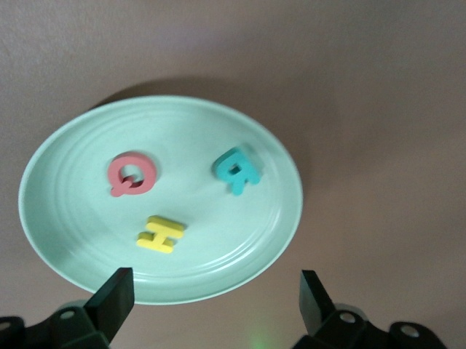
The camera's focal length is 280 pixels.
The z-distance from the camera to the red letter located at <132, 173> is 204 millimeters.
The width of the pale mint green plate located at <66, 246> is 192 millimeters.
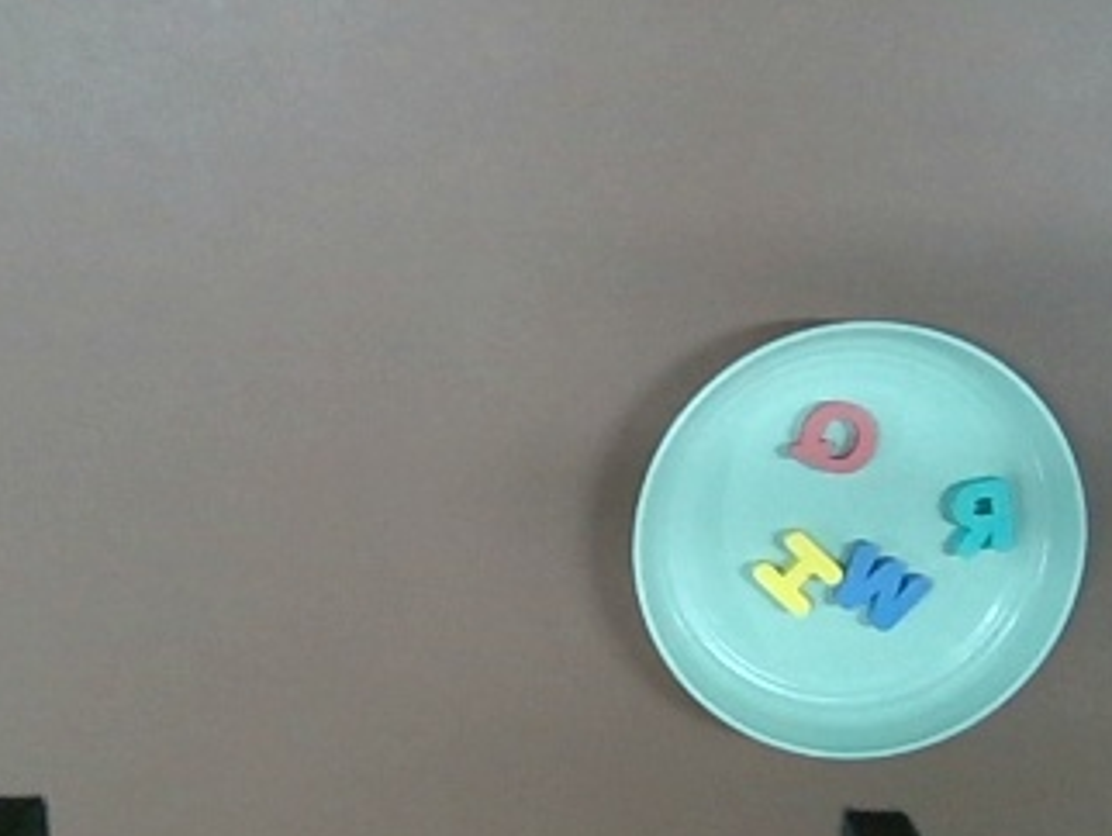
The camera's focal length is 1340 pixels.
The z-distance from the camera to the mint plate located at <861, 533> is 607 millimeters.
The width of the mint plate located at <861, 533> is 201 millimeters.
